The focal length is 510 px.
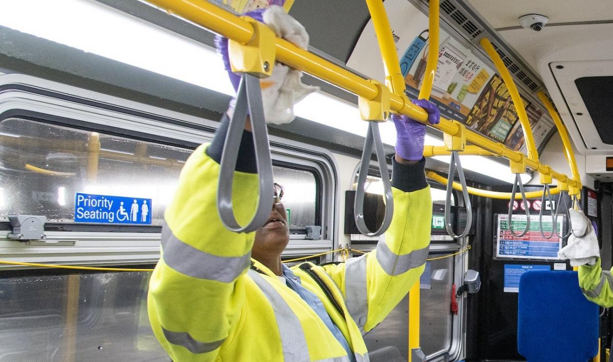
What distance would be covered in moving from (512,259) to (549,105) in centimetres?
228

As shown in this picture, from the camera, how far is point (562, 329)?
13.2ft

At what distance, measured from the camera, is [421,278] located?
482 cm

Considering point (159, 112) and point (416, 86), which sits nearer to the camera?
point (159, 112)

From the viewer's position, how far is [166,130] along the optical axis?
2.34 meters

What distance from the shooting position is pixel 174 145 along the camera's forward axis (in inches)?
95.8

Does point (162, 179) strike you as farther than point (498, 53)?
No

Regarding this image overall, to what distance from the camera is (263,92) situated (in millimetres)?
941

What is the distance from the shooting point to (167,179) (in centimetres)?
243

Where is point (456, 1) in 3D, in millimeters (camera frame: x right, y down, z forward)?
(699, -837, 2396)

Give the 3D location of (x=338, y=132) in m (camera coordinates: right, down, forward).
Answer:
(0.18, -0.28, 2.95)

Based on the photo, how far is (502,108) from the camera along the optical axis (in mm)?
4176

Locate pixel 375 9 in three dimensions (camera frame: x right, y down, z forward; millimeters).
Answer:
(205, -507, 1521)

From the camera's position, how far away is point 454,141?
1742 millimetres

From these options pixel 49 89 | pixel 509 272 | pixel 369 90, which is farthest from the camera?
pixel 509 272

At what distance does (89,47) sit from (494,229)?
4.91 meters

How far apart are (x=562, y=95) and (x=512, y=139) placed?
1.76 meters

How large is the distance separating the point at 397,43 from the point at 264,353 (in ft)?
6.02

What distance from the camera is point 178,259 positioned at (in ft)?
3.26

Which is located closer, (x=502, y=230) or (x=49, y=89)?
(x=49, y=89)

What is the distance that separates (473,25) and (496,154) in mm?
943

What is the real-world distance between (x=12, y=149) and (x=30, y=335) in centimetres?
69

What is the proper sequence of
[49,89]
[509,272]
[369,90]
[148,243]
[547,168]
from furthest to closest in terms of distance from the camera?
[509,272]
[547,168]
[148,243]
[49,89]
[369,90]
